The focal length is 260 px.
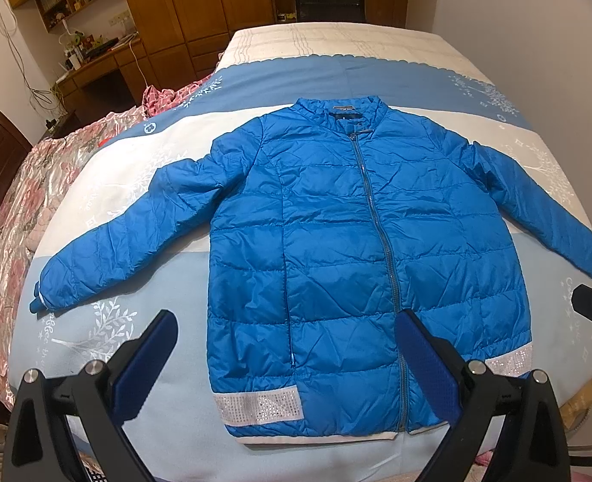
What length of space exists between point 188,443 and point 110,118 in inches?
68.18

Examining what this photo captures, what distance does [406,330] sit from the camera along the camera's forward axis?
100 mm

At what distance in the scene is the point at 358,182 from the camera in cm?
36.4

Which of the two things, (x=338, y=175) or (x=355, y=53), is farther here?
(x=355, y=53)

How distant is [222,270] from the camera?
285 millimetres

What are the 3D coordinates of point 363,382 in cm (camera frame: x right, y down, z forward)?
(6.9, 14.1, 23.1)

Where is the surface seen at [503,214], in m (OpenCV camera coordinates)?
(0.352, -0.045, 0.342)

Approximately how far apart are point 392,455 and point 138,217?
47.9cm

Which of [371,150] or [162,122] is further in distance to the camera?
[162,122]

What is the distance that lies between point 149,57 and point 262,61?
1799 millimetres

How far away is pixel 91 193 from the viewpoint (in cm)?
45.5

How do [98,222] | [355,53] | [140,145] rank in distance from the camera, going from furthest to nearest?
[355,53], [140,145], [98,222]

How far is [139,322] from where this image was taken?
0.314 meters

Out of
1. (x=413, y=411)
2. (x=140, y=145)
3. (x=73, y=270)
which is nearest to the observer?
(x=413, y=411)

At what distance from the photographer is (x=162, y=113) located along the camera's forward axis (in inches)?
22.04

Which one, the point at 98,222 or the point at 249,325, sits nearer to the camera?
the point at 249,325

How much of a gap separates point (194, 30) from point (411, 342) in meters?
2.347

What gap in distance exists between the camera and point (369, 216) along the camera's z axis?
328 mm

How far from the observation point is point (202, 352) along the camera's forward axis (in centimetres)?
29.0

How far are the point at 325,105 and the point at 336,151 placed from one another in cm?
14.3

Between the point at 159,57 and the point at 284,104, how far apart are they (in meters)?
2.009

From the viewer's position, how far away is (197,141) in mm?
484

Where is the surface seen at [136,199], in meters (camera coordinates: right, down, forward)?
(-0.299, -0.079, 0.428)
